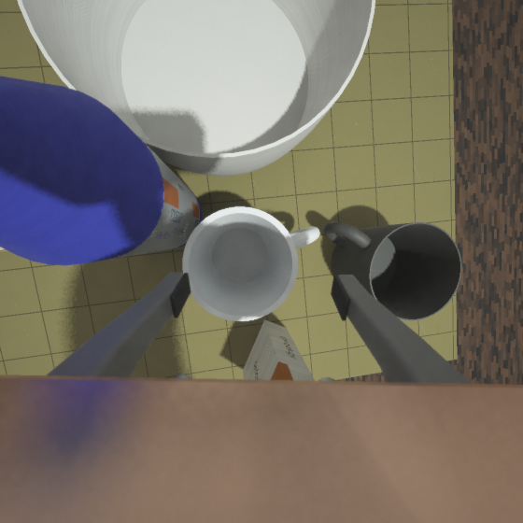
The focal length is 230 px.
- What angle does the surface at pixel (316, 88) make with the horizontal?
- 76°
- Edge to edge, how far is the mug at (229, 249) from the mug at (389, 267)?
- 0.012m
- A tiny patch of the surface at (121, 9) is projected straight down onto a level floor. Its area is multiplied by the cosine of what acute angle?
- 74°
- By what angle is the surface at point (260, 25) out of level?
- 0°
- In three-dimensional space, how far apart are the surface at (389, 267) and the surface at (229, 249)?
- 0.173m
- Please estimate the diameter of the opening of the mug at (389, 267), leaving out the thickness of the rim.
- 0.074m
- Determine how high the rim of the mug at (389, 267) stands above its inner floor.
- 0.071m
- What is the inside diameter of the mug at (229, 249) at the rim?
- 0.068m
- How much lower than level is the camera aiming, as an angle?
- 82°
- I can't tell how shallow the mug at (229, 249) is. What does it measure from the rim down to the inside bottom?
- 0.078m
